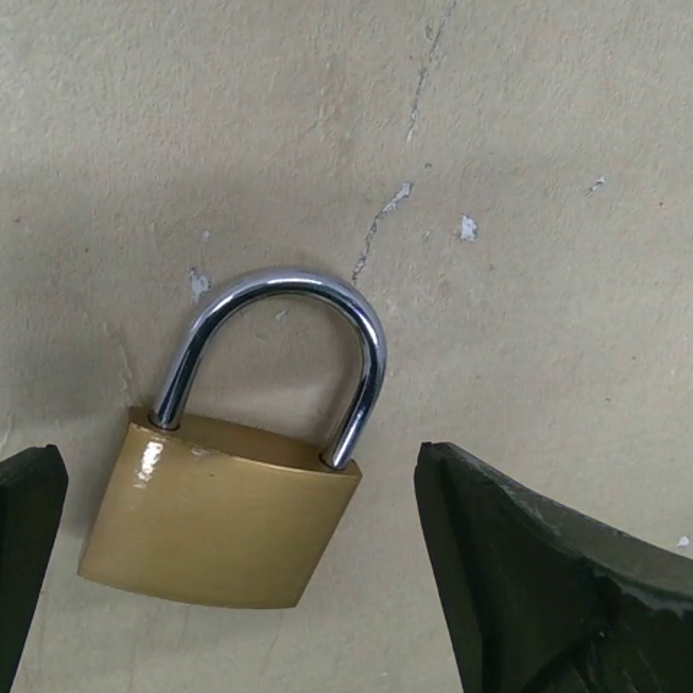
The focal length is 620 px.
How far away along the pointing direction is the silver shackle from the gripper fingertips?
approximately 1.4 inches
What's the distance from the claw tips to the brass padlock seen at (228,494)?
approximately 0.7 inches
